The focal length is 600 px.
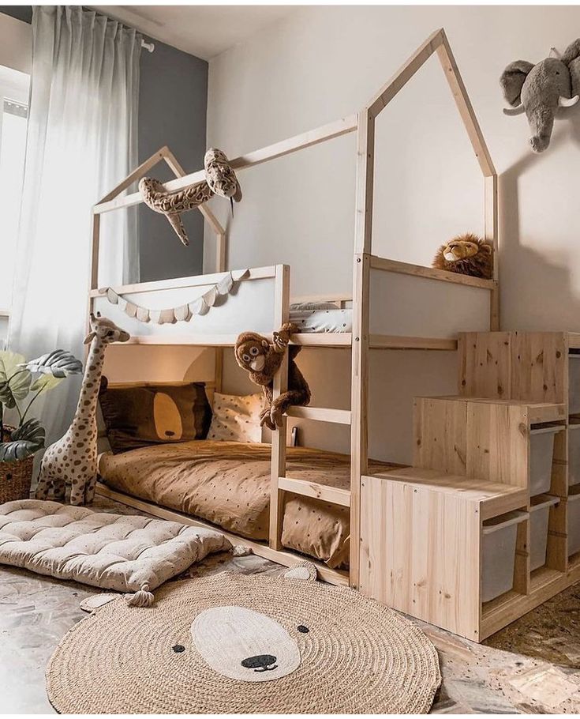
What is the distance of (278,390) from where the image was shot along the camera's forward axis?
2.14 metres

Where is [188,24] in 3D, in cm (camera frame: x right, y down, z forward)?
(-58, -192, 346)

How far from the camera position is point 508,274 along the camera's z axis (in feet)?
8.03

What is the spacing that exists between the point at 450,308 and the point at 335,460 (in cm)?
87

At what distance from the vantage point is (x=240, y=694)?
4.21ft

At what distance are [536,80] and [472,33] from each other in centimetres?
53

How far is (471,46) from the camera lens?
258cm

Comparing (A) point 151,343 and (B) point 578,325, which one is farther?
(A) point 151,343

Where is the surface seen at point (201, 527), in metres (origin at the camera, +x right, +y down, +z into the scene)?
(-0.34, 0.65, 2.36)

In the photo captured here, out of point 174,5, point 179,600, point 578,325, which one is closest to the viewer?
point 179,600

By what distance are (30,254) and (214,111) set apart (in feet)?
5.09

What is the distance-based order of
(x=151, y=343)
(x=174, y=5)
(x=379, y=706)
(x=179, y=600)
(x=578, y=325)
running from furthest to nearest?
(x=174, y=5) → (x=151, y=343) → (x=578, y=325) → (x=179, y=600) → (x=379, y=706)

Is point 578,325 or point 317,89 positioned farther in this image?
point 317,89

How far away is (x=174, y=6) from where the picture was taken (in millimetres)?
3268

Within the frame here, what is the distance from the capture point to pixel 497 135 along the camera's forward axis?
2480mm

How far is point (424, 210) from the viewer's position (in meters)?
2.71

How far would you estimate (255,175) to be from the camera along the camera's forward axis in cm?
354

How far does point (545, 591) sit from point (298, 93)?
2.72 meters

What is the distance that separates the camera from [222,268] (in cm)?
367

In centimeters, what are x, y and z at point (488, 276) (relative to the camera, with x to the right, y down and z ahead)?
(80, -33, 242)

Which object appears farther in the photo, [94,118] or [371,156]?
[94,118]

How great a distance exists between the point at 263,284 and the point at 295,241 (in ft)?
3.73

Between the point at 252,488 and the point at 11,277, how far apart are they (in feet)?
5.92
